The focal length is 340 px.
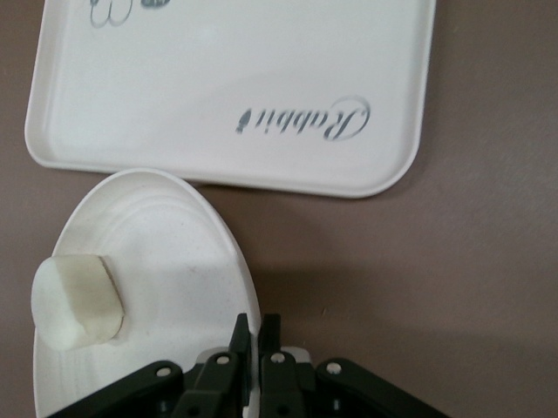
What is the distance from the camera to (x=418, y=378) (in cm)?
18.6

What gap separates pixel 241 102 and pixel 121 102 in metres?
0.10

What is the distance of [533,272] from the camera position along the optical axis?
174 millimetres

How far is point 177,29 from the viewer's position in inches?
10.01

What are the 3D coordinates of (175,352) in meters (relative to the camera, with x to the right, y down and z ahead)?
(-0.064, 0.087, 0.205)

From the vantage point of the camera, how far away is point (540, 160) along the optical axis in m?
0.18

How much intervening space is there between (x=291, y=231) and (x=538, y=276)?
13.6 cm

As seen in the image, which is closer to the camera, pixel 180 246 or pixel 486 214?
pixel 486 214

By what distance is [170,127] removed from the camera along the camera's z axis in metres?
0.25

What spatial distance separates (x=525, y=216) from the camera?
0.18 m

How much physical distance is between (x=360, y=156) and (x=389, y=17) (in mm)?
88

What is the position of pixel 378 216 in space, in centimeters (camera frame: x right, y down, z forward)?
(5.8, 0.4, 20.1)

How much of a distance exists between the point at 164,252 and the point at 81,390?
11.8cm

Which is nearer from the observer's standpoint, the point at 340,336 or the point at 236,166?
the point at 340,336

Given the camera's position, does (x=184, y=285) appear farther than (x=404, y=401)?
Yes

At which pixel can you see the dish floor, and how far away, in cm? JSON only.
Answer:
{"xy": [174, 287], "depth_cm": 21.1}

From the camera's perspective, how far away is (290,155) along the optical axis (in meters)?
0.22

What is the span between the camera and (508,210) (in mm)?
180
